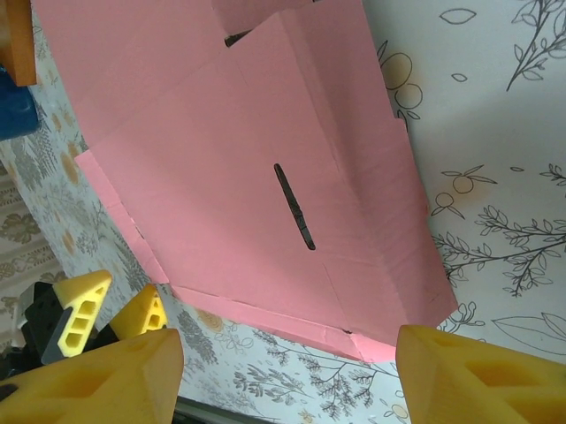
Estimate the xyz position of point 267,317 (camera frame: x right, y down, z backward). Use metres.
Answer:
(-0.011, 0.062, -0.203)

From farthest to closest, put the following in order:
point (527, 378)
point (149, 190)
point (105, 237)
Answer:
point (105, 237) → point (149, 190) → point (527, 378)

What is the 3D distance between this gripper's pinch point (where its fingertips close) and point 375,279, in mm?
44

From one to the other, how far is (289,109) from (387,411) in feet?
0.59

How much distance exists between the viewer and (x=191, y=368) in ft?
1.28

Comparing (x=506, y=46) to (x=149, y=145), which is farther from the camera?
(x=149, y=145)

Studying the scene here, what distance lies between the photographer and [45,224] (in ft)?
2.03

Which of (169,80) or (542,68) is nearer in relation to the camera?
(542,68)

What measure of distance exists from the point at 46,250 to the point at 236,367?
634 millimetres

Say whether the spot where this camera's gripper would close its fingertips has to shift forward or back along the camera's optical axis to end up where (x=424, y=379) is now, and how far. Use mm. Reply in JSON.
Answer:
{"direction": "back", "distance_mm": 17}

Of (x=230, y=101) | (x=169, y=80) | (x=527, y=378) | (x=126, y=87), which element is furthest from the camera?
(x=126, y=87)

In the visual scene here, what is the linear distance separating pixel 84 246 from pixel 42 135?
16.2cm

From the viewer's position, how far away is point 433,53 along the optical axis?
111mm

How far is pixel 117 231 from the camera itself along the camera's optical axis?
0.38m

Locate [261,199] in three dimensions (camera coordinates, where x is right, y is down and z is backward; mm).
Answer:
(-10, -5, -143)

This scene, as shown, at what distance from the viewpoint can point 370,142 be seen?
111mm

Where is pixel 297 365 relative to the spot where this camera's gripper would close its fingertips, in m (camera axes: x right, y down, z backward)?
(0.007, 0.071, -0.146)

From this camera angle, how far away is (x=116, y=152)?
0.23m

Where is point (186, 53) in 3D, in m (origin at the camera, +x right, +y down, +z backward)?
(-0.038, -0.061, -0.131)

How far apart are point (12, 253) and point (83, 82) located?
0.66 meters

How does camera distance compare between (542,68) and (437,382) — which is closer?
(437,382)

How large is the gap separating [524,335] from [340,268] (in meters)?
0.07

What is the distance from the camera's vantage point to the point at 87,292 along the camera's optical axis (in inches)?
10.03

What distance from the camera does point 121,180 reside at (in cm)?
25.5

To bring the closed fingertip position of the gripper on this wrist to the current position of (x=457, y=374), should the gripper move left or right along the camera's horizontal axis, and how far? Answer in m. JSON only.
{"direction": "right", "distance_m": 0.031}

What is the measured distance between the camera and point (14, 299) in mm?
675

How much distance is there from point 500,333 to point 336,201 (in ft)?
0.28
